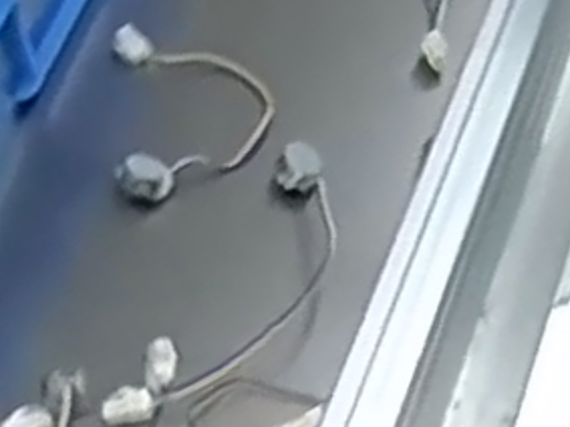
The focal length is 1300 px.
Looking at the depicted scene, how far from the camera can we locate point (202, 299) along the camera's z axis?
2.507 feet

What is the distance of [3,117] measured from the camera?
2.601 feet

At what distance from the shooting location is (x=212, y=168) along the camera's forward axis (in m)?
0.759

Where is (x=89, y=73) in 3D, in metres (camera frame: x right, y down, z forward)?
(-0.122, -0.087, 0.823)

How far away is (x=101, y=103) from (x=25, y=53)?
2.26 inches

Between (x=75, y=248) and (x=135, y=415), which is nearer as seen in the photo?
(x=135, y=415)

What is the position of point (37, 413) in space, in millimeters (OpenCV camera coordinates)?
(-125, 101, 663)

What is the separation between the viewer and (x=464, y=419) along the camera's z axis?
2.108ft

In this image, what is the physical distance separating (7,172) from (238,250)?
5.94 inches

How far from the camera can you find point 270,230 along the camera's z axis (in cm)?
74.5

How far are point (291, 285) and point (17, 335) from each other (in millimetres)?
168

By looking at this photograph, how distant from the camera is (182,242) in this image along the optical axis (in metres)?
0.769

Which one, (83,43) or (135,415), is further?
(83,43)

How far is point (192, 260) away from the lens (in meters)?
0.766

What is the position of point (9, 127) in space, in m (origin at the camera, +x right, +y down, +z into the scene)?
(-0.165, -0.051, 0.794)

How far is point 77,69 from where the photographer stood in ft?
2.697

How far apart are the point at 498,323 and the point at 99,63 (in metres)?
0.308

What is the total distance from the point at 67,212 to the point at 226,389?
0.213m

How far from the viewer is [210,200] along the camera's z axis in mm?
759

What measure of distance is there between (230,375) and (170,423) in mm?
39
